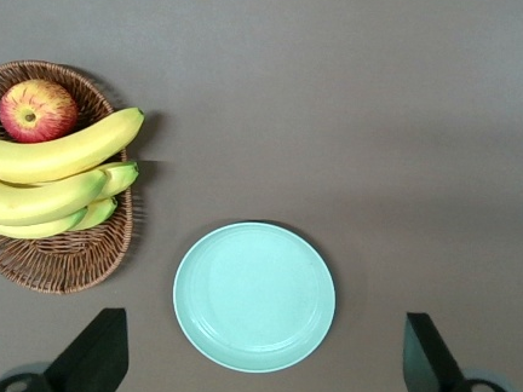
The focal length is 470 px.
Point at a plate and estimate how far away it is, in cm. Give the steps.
Position in the image: (254, 294)
Endpoints: (197, 241), (310, 354)
Apparent size = sqrt((310 - 197)^2 + (354 - 241)^2) = 160 px
Real size: about 20.1 cm
Distance = focal length * real size / apparent size = 470 * 20.1 / 160 = 59.0 cm
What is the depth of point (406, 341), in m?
0.147
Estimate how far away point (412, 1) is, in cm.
52.7
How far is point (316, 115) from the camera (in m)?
0.553
